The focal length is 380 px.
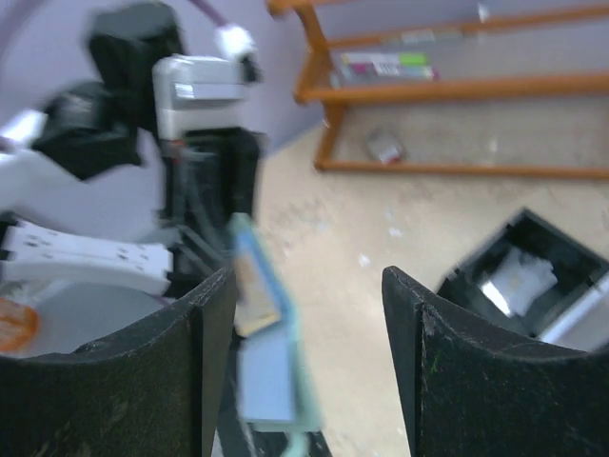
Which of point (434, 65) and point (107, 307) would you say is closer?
point (434, 65)

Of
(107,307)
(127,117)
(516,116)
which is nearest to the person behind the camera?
(127,117)

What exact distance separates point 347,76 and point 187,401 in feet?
1.992

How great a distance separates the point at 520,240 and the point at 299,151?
45.9cm

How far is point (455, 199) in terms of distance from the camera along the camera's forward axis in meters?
0.610

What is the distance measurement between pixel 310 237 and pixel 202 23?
1.324ft

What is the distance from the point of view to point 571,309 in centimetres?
40.8

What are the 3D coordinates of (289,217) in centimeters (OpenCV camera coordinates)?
(-4.1, -3.1, 71.9)

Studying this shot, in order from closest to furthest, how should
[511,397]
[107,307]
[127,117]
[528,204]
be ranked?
[511,397], [127,117], [528,204], [107,307]

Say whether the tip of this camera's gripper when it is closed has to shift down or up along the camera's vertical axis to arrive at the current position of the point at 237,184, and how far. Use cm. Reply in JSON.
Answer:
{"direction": "up", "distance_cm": 5.4}

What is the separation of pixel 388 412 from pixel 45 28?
0.729 meters

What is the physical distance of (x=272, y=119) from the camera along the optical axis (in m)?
0.796

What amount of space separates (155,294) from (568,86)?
0.625 m

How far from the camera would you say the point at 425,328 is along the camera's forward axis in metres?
0.091

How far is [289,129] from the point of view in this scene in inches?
32.65

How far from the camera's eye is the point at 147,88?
0.292 m

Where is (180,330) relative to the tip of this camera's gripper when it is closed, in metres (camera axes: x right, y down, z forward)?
(-0.029, 0.007, -0.063)

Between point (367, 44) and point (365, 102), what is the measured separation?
0.508 feet

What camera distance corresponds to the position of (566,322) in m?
0.404

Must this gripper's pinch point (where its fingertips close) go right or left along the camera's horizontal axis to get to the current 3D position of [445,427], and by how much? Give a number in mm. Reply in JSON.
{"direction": "right", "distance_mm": 30}

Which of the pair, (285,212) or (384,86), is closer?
(384,86)

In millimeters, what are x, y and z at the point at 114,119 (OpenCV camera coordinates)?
(-169, -98, 319)

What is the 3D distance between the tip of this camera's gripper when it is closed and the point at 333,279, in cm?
47.8

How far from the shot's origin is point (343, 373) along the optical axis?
21.41 inches

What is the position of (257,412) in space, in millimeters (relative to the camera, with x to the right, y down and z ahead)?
(-39, 129, 267)

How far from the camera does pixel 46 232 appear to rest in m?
0.472

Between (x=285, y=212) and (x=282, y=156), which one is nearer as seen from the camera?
(x=285, y=212)
